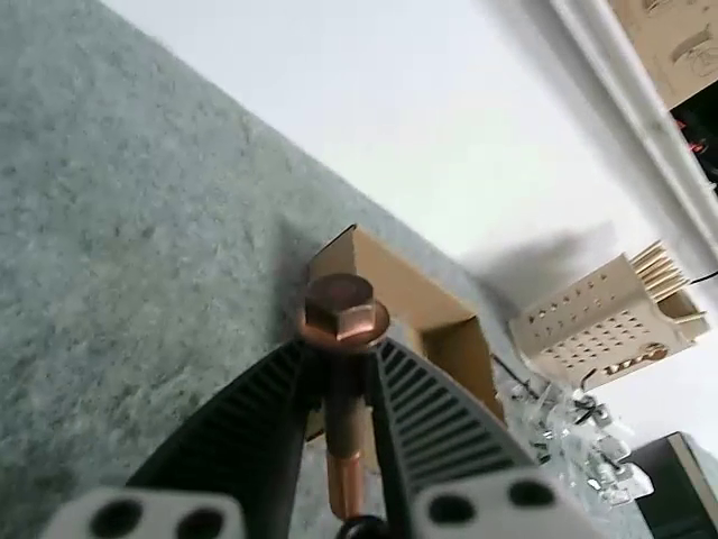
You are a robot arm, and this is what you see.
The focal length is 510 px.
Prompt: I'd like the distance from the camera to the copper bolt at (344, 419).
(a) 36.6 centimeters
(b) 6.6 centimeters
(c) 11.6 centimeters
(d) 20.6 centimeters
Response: (c) 11.6 centimeters

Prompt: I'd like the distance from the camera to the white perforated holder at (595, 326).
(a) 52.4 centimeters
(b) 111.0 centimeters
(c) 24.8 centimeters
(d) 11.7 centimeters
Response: (a) 52.4 centimeters

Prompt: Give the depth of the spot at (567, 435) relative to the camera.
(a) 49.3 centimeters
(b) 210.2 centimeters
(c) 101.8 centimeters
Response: (a) 49.3 centimeters

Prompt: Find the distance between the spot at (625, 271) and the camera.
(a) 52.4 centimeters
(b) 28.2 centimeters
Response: (a) 52.4 centimeters

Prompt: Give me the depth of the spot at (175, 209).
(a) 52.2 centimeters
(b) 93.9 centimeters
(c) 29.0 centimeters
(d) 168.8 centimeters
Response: (c) 29.0 centimeters

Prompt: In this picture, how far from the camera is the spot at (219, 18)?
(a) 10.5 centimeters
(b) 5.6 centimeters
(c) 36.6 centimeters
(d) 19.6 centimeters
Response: (c) 36.6 centimeters

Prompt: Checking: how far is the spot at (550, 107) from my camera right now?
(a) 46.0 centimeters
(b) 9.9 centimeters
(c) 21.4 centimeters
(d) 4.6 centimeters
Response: (a) 46.0 centimeters

